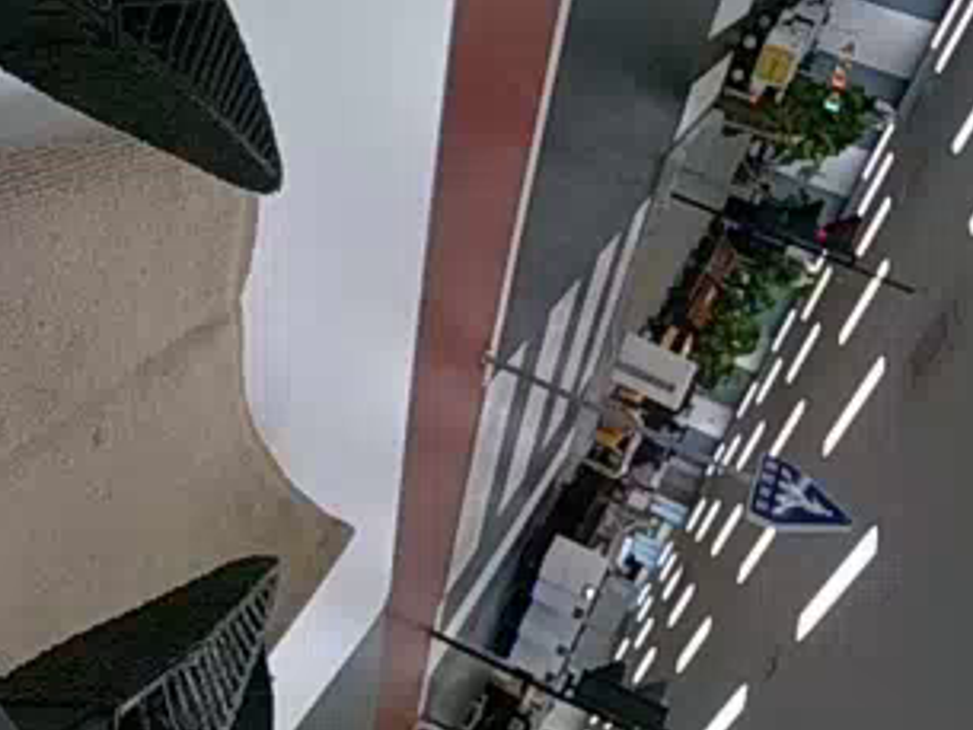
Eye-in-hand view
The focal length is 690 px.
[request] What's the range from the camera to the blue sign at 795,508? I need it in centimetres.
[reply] Close to 326.6 centimetres.
